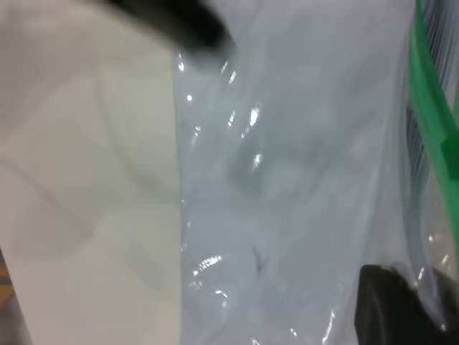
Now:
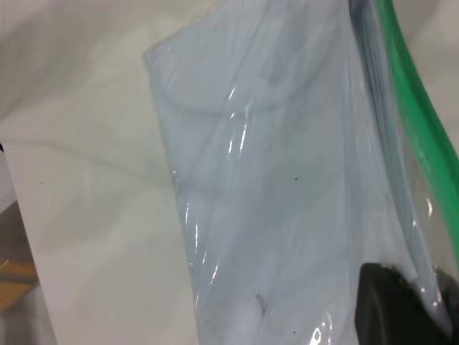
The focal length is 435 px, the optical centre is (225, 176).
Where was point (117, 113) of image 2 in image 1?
[93, 110]
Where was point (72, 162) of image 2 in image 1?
[47, 166]
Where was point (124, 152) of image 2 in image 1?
[104, 153]
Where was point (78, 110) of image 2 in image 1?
[51, 108]
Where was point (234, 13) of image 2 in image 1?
out of view
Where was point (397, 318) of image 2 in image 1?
on the gripper
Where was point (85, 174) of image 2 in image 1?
[63, 178]
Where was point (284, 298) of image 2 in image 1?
[285, 309]
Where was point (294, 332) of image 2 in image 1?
out of view
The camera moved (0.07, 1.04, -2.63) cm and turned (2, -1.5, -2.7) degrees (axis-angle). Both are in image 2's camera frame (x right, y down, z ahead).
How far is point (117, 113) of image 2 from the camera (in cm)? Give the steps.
In image 1: (93, 110)
Lens distortion: small
Without the rotation = (93, 110) rotated by (-2, 1.5, 2.7) degrees = (109, 120)
Shift in x = 109 - 117 = -8 px, too small to triangulate
Depth ≈ 39.1 cm
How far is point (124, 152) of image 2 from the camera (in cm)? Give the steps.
In image 1: (104, 153)
Lens distortion: small
Without the rotation = (104, 153) rotated by (-2, 1.5, 2.7) degrees = (117, 163)
Shift in y = 163 - 152 = 11 px
Pixels from centre = 163 - 176 = -13 px
Depth = (focal length × move down - pixels from centre × move ahead) / shift = (435 × 1.04 - (-13) × (-2.63)) / 11 = (452.4 - 34.19) / 11 = 418.21 / 11 = 38.0 cm
